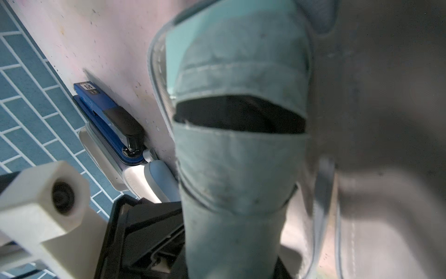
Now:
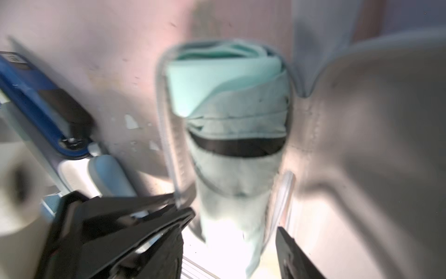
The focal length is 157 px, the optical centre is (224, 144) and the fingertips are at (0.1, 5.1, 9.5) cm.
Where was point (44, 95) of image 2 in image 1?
[108, 114]
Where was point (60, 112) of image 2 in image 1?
[118, 126]
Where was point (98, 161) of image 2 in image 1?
[151, 166]
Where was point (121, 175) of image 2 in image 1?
[170, 177]
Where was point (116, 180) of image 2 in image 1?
[166, 183]
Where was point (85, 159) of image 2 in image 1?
[141, 165]
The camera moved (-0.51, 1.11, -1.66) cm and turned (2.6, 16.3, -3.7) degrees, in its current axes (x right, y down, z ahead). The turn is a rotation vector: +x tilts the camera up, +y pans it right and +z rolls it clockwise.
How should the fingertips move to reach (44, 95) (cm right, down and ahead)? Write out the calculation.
Same point in image 1: (108, 114)
Lens distortion: small
With the camera's turn undone = (108, 114) rotated by (-2.6, -16.3, 3.7) degrees = (23, 101)
Shift in x = 23 - 44 = -21 px
Pixels from centre = 23 - 224 = -201 px
Depth = (focal length × move right - pixels from centre × move ahead) / shift = (157 × (-0.51) - (-201) × (-1.66)) / (-21) = (-80.07 - 333.66) / (-21) = -413.73 / (-21) = 19.7 cm
Right of the camera ≈ -22.7 cm
Down from the camera ≈ -5.7 cm
From the fingertips = (right, down, depth) - fingertips = (-22.7, -5.7, 19.7) - (0.1, 5.1, 9.5) = (-22.8, -10.8, 10.2) cm
If I closed now, would that point be between the fingertips? no
